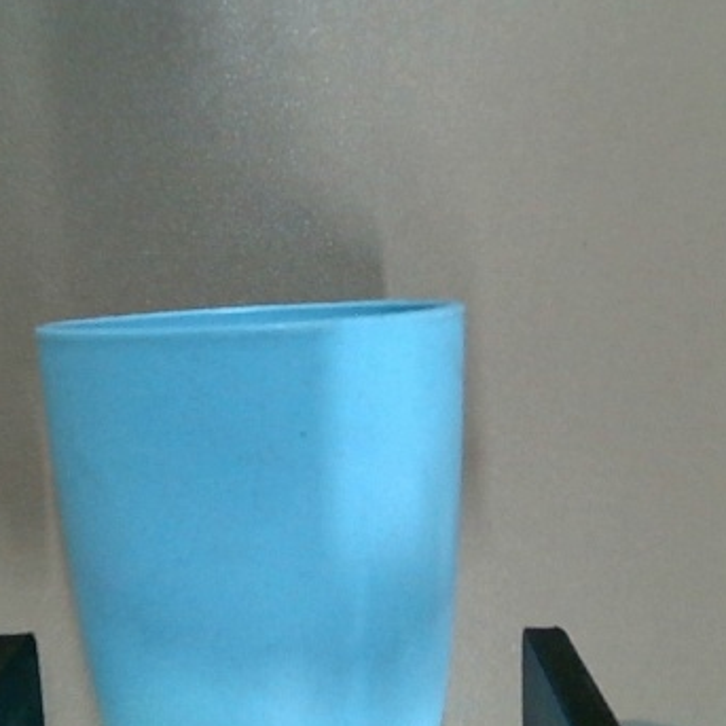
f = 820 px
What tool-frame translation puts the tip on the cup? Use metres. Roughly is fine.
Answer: left by 0.00 metres; up by 0.05 metres; back by 0.04 metres
